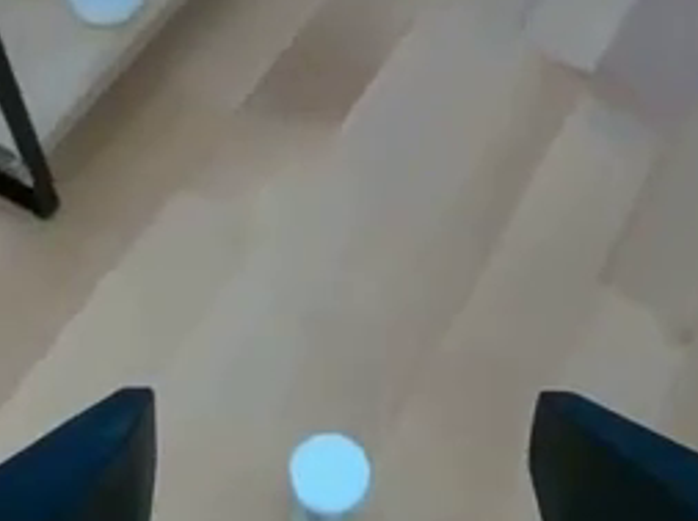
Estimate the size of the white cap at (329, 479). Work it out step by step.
Real span ≈ 2.6 cm
Opposite edges: (329, 434), (329, 514)
Span in the image = 514 − 434 = 80 px
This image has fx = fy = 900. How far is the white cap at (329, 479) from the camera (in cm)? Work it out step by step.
Depth = focal length × real span ÷ span in the image = 900 × 2.6 ÷ 80 = 29.2 cm
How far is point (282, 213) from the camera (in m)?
0.414
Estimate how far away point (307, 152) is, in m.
0.431
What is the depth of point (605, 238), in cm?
41.3
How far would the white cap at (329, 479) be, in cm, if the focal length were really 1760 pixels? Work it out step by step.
Depth = focal length × real span ÷ span in the image = 1760 × 2.6 ÷ 80 = 57.2 cm
